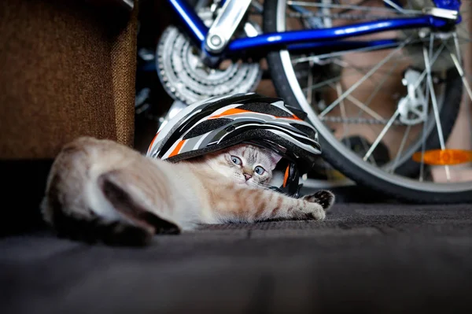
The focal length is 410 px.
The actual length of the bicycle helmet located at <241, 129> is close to 257 millimeters.
